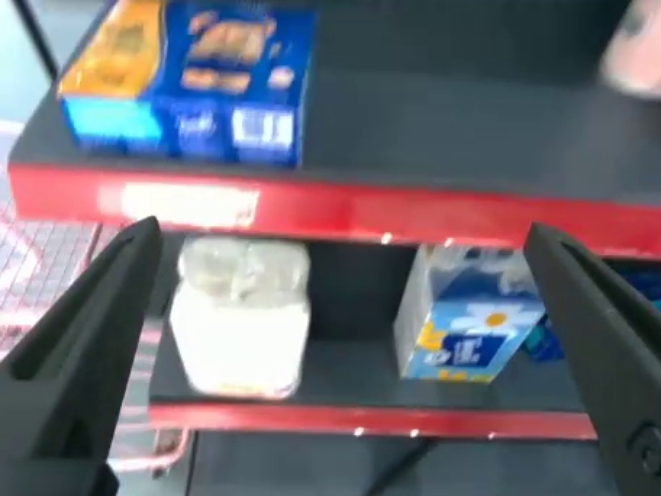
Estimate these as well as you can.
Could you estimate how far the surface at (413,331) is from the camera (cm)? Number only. 65.7
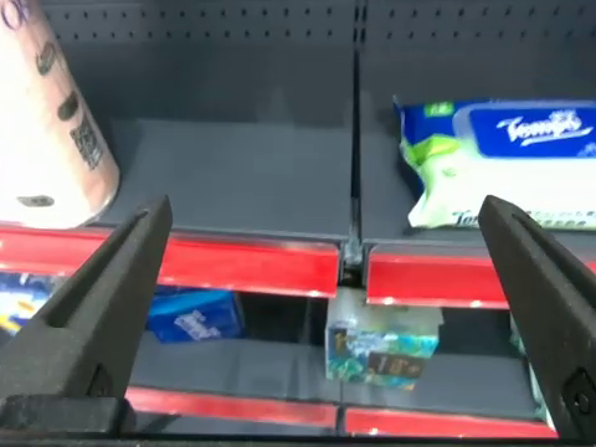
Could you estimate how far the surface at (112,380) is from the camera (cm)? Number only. 8.3
